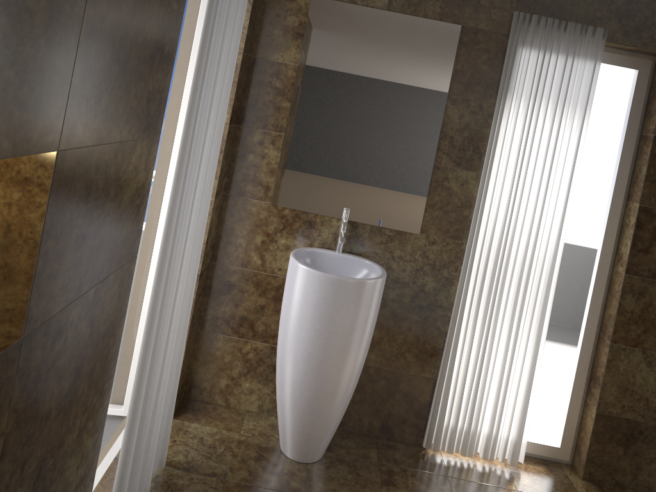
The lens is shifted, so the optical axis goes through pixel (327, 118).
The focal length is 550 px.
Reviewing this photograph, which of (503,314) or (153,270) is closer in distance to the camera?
(153,270)

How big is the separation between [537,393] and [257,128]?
2723 mm

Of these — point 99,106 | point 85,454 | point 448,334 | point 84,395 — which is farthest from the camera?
point 448,334

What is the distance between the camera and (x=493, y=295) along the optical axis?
9.09 ft

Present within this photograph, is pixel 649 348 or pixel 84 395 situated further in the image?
pixel 649 348

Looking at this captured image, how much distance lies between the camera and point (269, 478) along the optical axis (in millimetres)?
2367

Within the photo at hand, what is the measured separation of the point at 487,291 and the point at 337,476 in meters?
1.09

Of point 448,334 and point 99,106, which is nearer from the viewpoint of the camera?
point 99,106

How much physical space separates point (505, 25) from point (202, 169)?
1670 millimetres

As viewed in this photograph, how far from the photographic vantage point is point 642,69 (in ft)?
9.42

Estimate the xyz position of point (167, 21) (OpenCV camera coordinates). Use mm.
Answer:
(-430, -260, 1483)

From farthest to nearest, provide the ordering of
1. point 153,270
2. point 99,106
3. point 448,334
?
point 448,334
point 153,270
point 99,106

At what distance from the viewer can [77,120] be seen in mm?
1083

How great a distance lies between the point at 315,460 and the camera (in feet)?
8.30

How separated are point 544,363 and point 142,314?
3250mm

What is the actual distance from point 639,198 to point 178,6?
8.04 feet

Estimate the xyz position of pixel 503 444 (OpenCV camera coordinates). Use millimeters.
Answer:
(877, 1633, 2771)

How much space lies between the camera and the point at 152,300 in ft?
5.78

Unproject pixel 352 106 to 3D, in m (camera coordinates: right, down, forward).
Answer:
(0.12, -0.06, 2.80)

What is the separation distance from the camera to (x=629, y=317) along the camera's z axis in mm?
2791

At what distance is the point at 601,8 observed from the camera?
2772mm

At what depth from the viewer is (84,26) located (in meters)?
1.03

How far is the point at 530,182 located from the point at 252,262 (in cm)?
146
